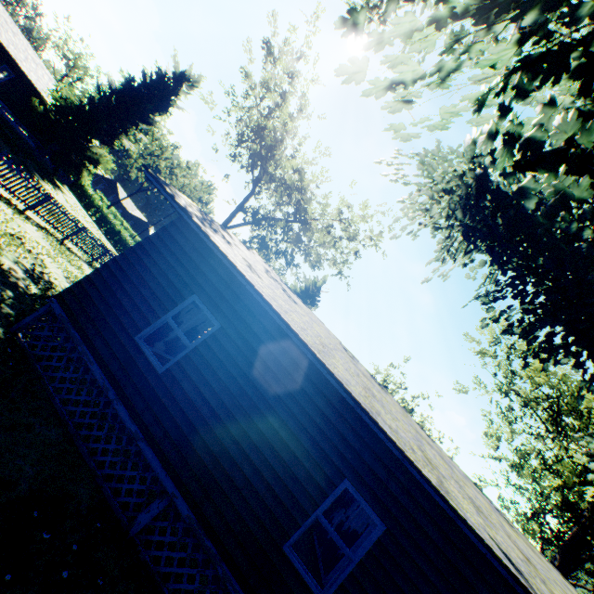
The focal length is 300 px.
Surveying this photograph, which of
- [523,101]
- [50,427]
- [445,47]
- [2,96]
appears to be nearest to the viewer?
[445,47]

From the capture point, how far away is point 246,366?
6.38 meters

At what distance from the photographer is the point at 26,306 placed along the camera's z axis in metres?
7.89

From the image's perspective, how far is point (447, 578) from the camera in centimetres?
512

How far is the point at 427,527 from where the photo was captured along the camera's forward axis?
5387 millimetres

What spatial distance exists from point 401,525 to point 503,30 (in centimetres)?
832

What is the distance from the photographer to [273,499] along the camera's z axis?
5.49 m

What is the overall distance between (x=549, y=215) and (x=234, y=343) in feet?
23.5

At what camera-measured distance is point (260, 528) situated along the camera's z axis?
533 centimetres

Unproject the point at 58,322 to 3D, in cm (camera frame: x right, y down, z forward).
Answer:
(-540, 58, 674)

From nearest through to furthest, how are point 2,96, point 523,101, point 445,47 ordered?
point 445,47 < point 523,101 < point 2,96

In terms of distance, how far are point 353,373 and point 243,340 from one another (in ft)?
9.06

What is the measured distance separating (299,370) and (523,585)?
4496mm

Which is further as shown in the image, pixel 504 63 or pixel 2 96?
pixel 2 96

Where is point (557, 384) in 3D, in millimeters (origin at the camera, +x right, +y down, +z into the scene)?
(20284, 6834, 23141)

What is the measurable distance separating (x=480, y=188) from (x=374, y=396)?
239 inches

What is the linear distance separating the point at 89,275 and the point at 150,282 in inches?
58.7

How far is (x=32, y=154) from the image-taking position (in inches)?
1171

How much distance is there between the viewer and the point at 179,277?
711 cm

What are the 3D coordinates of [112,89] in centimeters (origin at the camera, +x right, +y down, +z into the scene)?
(-1974, -2223, 3183)

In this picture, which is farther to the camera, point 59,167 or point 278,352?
point 59,167

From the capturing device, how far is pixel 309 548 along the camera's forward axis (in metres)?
11.1
